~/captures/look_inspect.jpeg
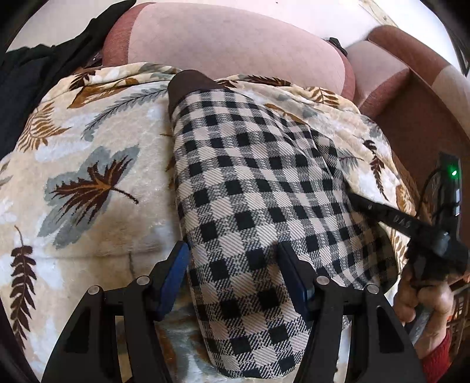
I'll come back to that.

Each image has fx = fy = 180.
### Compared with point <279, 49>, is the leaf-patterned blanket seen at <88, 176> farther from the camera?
no

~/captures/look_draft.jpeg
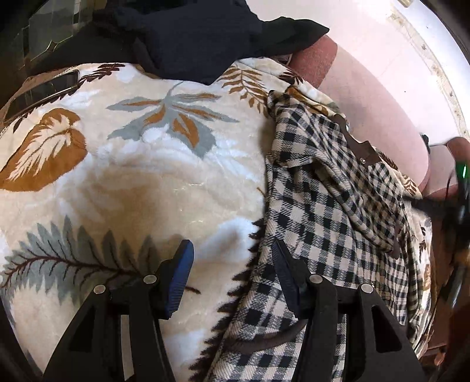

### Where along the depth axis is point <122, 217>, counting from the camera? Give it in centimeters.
12.3 cm from the camera.

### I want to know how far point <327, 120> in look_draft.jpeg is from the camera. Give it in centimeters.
I'd say 32.9 cm.

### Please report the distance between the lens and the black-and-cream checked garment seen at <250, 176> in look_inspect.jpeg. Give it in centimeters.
The black-and-cream checked garment seen at <250, 176> in look_inspect.jpeg sits about 14.8 cm away.

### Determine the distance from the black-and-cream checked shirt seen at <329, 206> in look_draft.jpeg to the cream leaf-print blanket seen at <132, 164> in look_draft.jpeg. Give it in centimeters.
My estimate is 22.6 cm.

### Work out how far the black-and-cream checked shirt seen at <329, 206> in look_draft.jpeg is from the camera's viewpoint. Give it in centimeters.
I'd estimate 20.9 cm.

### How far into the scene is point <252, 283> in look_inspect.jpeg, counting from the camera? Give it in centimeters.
The camera is 10.8 cm from point <252, 283> in look_inspect.jpeg.

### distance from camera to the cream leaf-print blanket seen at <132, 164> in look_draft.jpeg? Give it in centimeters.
That's 13.7 cm.

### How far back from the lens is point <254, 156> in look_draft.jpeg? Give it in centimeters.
It's roughly 21.4 cm from the lens.

